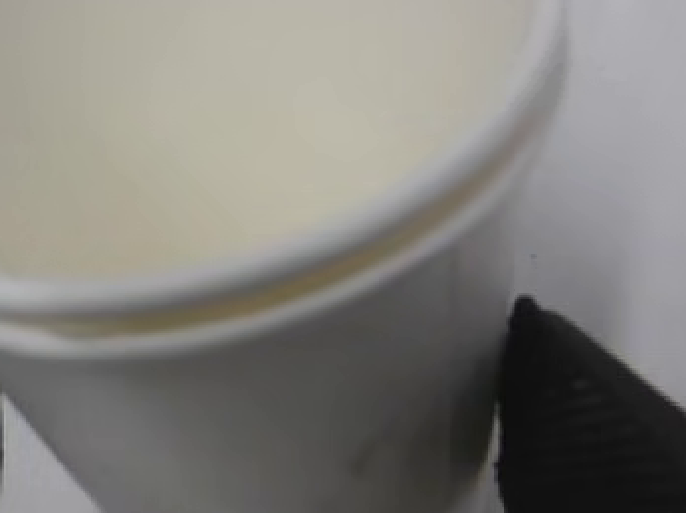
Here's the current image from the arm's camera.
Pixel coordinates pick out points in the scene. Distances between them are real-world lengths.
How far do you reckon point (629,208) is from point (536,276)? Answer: About 2.3 centimetres.
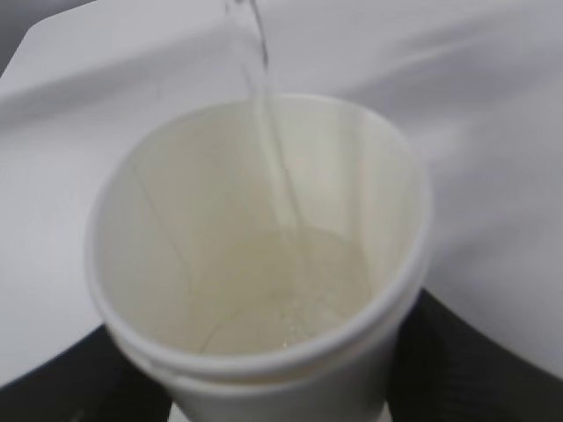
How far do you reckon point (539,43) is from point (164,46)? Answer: About 32.8 centimetres.
